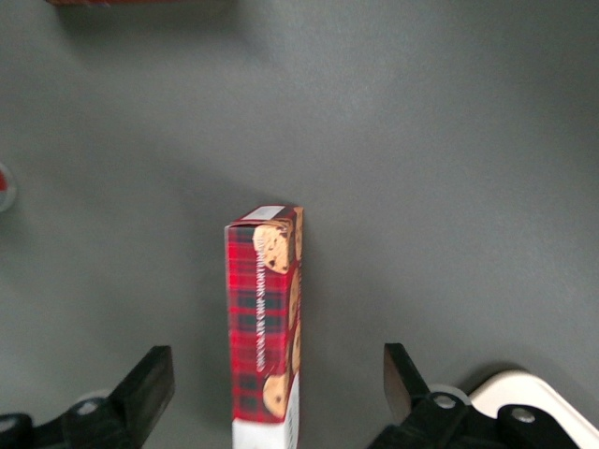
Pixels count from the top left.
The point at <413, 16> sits 27.7 cm from the camera.
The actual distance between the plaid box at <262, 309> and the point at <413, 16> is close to 24.6 cm.
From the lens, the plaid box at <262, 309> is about 23.8 cm away.
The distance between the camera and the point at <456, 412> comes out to 9.8 cm.
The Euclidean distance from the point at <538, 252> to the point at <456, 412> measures 26.4 cm.
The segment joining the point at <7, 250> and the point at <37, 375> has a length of 13.2 cm.
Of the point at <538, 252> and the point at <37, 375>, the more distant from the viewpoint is the point at <37, 375>.
